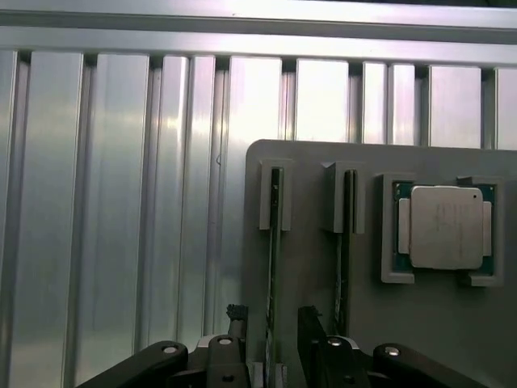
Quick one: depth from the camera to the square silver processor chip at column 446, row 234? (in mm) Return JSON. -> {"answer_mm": 162}
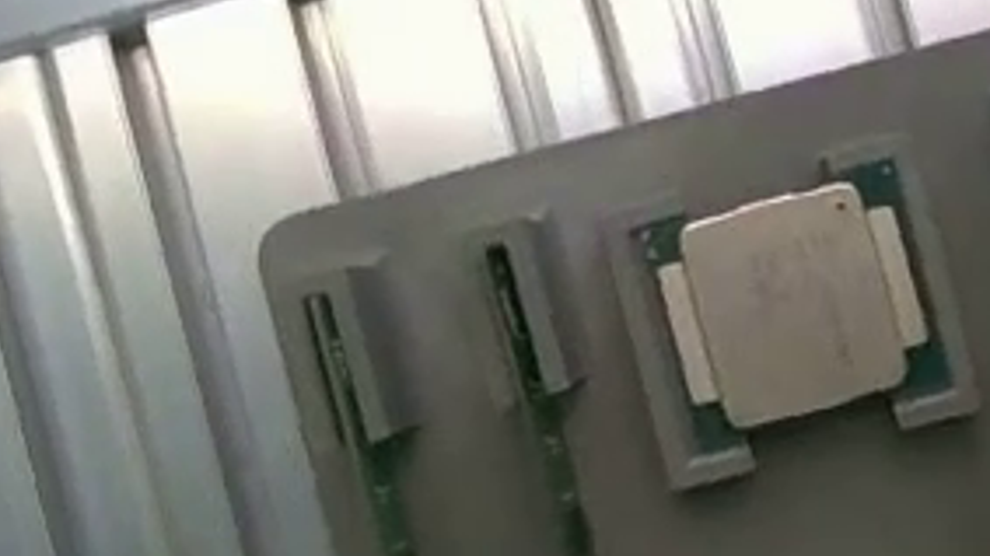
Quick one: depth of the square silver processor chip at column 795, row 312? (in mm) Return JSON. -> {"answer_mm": 273}
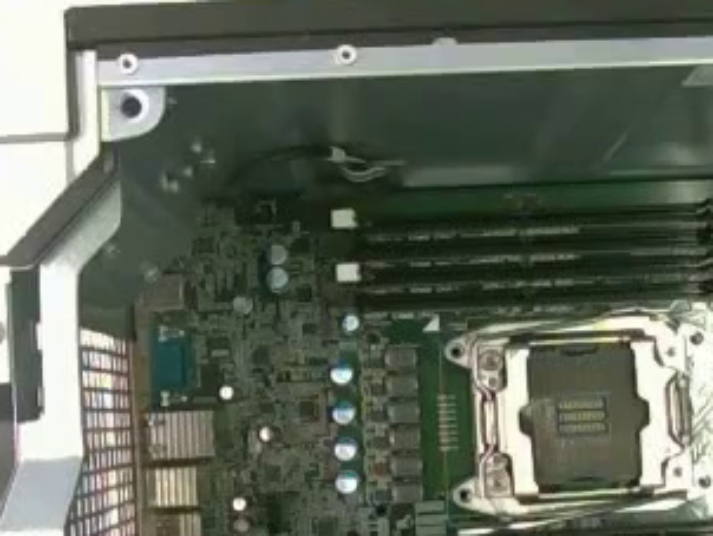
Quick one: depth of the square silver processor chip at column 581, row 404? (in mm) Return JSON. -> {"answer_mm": 362}
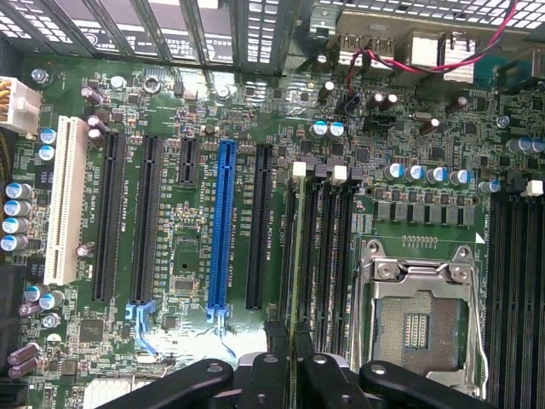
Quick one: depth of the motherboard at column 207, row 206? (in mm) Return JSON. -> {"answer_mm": 189}
